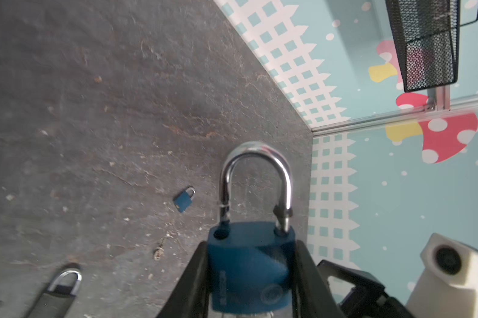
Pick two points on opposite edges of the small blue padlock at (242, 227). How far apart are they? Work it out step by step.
True span ≈ 3.5 cm
Edges: (212, 227), (291, 227)
Span in the image = 291 - 212 = 79 px
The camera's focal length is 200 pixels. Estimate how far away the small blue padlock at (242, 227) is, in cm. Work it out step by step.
Distance = focal length × true span / span in the image = 200 × 3.5 / 79 = 8.9 cm
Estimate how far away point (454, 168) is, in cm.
59.4
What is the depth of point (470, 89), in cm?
61.2
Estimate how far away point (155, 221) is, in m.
0.317
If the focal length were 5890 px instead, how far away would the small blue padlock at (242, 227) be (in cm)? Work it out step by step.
Distance = focal length × true span / span in the image = 5890 × 3.5 / 79 = 260.9 cm
